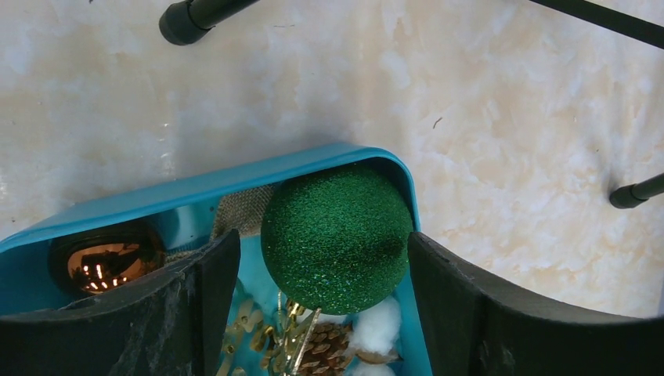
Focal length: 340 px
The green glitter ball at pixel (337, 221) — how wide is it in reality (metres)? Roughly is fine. Around 0.07 m
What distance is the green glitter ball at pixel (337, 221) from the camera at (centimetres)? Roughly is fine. Around 15 cm
